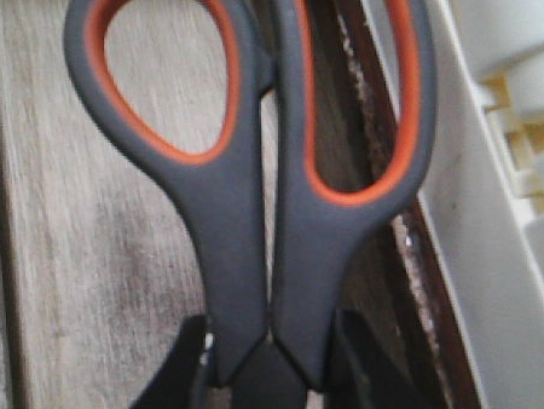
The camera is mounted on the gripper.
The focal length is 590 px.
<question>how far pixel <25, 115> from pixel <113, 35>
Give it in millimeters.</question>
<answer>Best guess: 51mm.</answer>
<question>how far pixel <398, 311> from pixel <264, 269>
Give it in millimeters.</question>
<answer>Best guess: 44mm.</answer>
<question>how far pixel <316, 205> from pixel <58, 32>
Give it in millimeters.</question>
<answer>Best guess: 151mm.</answer>
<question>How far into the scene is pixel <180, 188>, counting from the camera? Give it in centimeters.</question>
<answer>Roughly 13cm.</answer>
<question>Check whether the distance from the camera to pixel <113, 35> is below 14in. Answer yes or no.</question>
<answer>yes</answer>
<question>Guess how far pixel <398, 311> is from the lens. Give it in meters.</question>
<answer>The camera is 0.15m from pixel <398, 311>.</answer>
